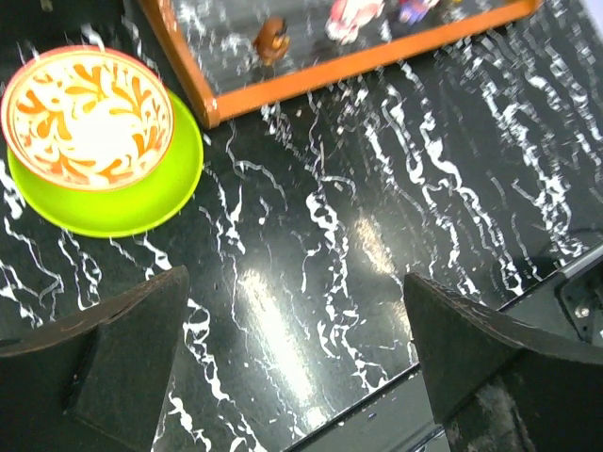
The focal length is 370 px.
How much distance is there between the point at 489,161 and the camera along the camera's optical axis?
1.494 feet

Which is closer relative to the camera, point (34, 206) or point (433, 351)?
point (433, 351)

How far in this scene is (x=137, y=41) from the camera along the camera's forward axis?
0.356 m

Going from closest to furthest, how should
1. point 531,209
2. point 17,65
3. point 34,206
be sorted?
point 34,206, point 17,65, point 531,209

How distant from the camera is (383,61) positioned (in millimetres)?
412

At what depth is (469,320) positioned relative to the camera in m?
0.093

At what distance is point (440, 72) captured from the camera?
18.17 inches

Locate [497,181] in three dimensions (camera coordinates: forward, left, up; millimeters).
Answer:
(453, -242, 60)

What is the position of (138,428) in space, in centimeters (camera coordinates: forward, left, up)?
(10.1, 4.6, -5.6)

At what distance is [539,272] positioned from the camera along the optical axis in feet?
1.455

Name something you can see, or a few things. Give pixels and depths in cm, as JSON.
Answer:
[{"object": "green plate", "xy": [184, 179], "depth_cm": 33.0}, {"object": "black marbled table", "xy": [377, 207], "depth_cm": 39.6}, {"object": "patterned bowl", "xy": [89, 118], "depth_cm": 30.9}]

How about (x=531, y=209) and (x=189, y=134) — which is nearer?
(x=189, y=134)

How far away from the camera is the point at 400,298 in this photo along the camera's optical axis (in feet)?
1.254

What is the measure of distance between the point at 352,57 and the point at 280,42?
0.096 metres

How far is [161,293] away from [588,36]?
735 millimetres

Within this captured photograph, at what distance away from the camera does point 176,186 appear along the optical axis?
329 millimetres

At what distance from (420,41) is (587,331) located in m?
0.400

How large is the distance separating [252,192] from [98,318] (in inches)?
10.93
